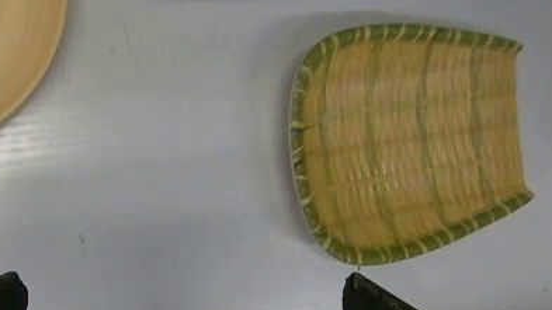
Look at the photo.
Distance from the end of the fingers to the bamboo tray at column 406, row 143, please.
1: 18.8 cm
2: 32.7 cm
2
